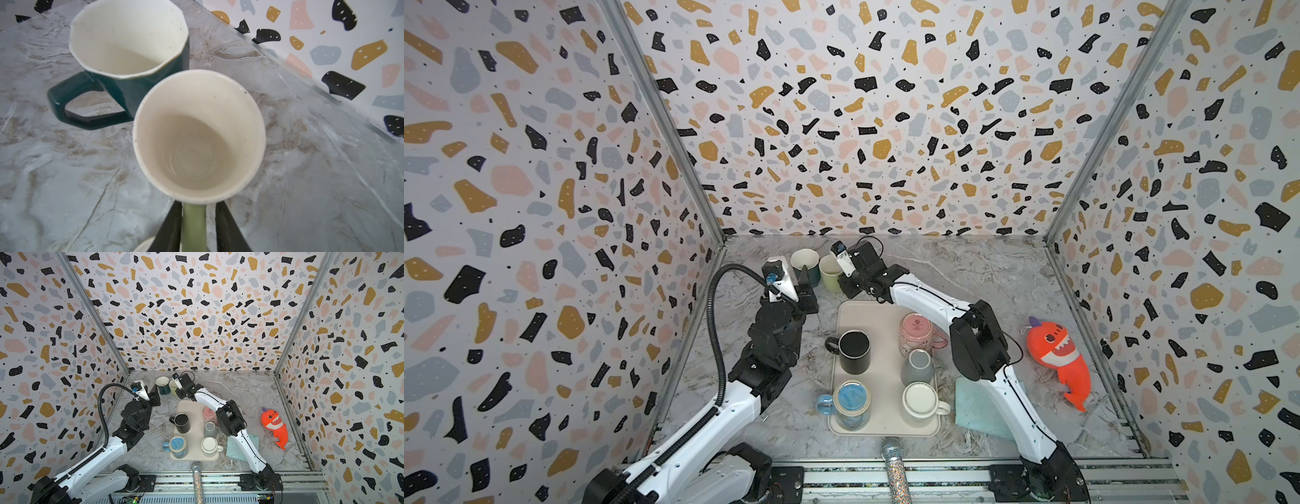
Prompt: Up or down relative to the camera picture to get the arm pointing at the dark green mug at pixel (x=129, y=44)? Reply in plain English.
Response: As shown by the wrist cam, the gripper reaches the dark green mug at pixel (x=129, y=44) in aim by moving up.

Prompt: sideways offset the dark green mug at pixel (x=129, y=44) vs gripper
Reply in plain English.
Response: In the left-right direction, the dark green mug at pixel (x=129, y=44) is displaced from the claw by 66 mm to the left.

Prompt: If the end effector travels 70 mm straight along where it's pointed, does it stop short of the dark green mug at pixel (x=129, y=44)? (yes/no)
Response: Yes

